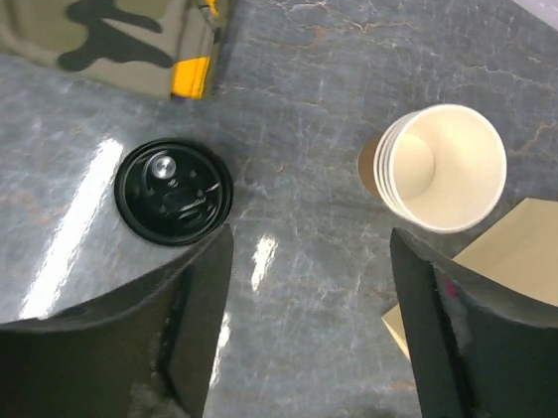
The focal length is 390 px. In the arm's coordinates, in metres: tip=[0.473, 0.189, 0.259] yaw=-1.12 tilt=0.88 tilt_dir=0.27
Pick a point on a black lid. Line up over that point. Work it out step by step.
Black lid: pixel (173, 184)
Going straight down, the gripper lands at: (264, 201)
Gap right in the image ≈ -0.078 m
Gap up in the image ≈ 0.018 m
Image right, in the arm's axes = (cos(yaw), sin(yaw)) = (cos(-1.12), sin(-1.12)) = (0.436, -0.900)
Image up, in the arm's axes = (-sin(yaw), cos(yaw)) = (0.900, 0.436)
Move = gap right · image right + gap up · image up = -0.078 · (0.436, -0.900) + 0.018 · (0.900, 0.436) = (-0.018, 0.078) m
Goal = tip + move = (0.473, 0.189) + (-0.018, 0.078) = (0.455, 0.267) m
Length of the move = √((-0.018)² + 0.078²) = 0.080 m
Lined up before moving (within 0.02 m)? 0.080 ≥ 0.02, so no
